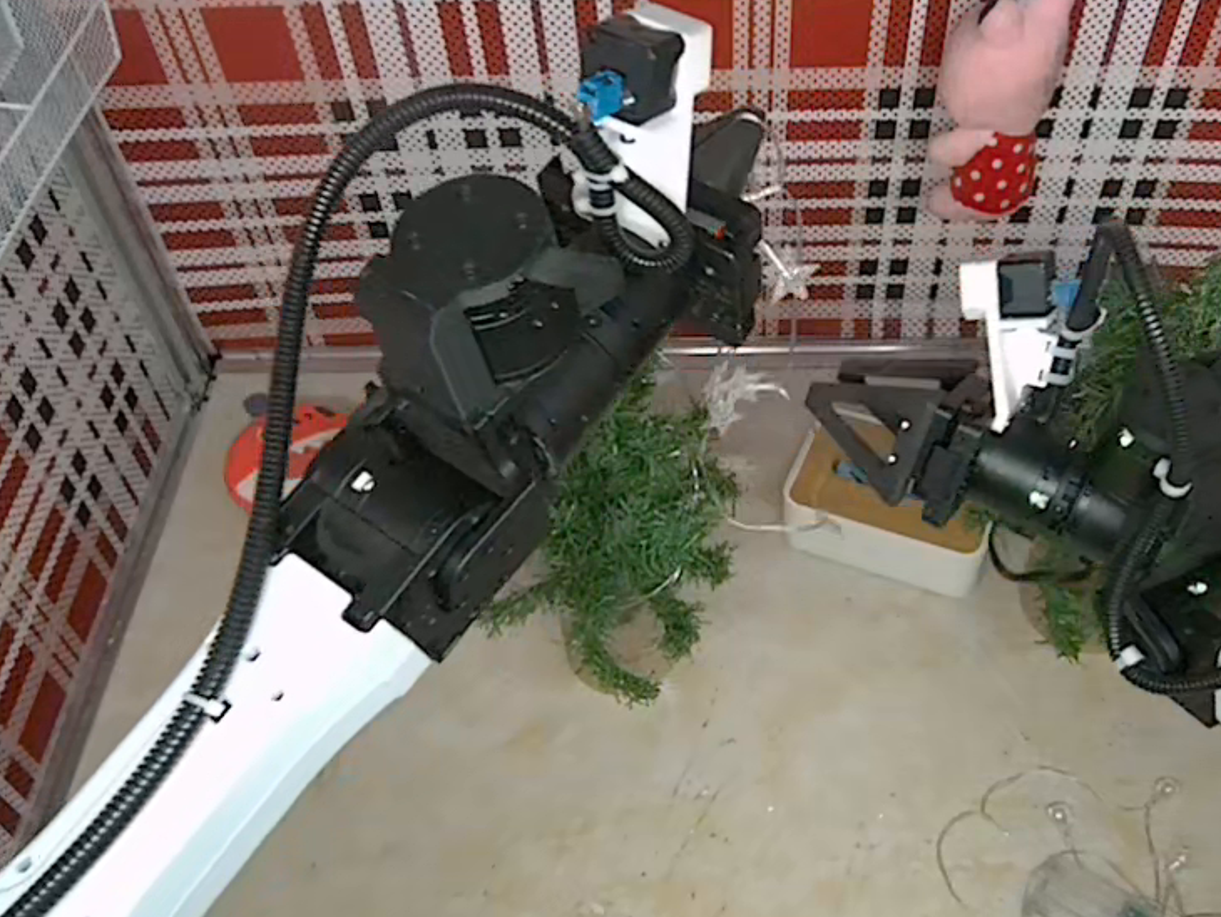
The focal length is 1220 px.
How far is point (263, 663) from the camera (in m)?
0.43
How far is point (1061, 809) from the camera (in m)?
0.92
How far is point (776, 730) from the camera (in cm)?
96.7
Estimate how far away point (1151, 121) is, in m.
1.09
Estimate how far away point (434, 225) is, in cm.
42.9
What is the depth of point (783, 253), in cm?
63.9
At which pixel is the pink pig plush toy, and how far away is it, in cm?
(1004, 56), 92.9 cm
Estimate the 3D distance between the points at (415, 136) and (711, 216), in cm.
67.3
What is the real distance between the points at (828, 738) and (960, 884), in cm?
14.7
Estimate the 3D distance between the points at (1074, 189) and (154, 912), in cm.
99.5
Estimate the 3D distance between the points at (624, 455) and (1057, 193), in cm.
60.4
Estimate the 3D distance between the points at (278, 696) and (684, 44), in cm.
28.0
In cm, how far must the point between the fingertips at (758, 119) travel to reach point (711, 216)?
9.7
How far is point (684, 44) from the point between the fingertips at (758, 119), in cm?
12.0
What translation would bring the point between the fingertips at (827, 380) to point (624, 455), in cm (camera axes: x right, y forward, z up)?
-12.2, 4.4, -4.3
